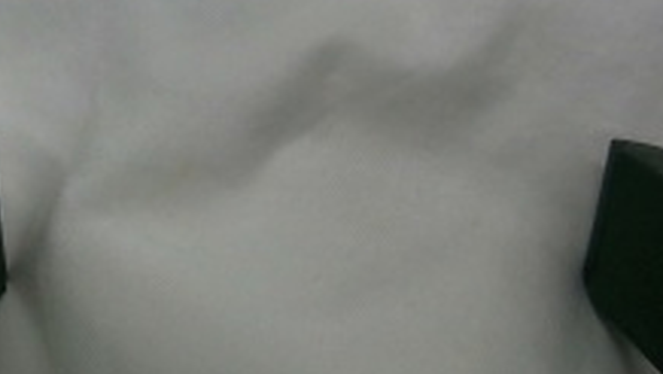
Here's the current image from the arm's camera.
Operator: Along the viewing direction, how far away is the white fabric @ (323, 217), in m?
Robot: 0.090m.
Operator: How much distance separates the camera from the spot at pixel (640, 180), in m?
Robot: 0.083m.
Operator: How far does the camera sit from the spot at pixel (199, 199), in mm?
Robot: 88mm.
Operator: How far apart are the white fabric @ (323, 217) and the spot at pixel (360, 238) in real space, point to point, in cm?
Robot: 0.5cm.
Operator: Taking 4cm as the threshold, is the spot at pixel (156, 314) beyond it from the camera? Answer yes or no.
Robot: Yes.
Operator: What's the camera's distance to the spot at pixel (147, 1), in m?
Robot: 0.094m.
